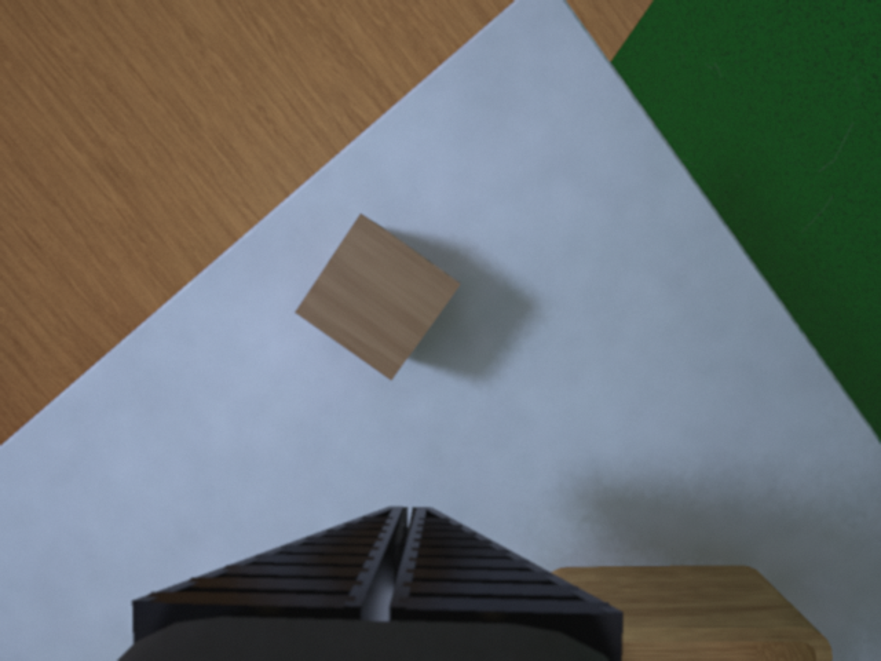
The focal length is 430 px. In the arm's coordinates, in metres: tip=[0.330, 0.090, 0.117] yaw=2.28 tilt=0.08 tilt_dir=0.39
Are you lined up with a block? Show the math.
Block: pixel (377, 296)
Where the gripper would land: (430, 428)
Gap right in the image ≈ -0.016 m
Gap up in the image ≈ 0.060 m
Image right, in the arm's axes = (cos(yaw), sin(yaw)) = (cos(2.28), sin(2.28)) = (-0.651, 0.759)
Image up, in the arm's axes = (-sin(yaw), cos(yaw)) = (-0.759, -0.651)
Move = gap right × image right + gap up × image up = -0.016 × (-0.651, 0.759) + 0.060 × (-0.759, -0.651) = (-0.035, -0.051) m
Goal = tip + move = (0.330, 0.090) + (-0.035, -0.051) = (0.295, 0.039) m
Length of the move = √((-0.035)² + (-0.051)²) = 0.062 m
Lined up (within 0.02 m)? 0.062 ≥ 0.02, so no
